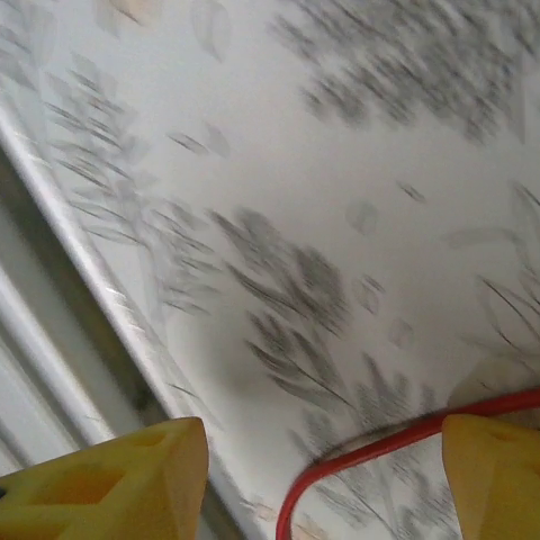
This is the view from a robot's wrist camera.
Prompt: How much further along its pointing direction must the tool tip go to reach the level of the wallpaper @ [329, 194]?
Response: 0.2 in

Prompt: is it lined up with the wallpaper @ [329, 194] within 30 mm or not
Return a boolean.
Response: false

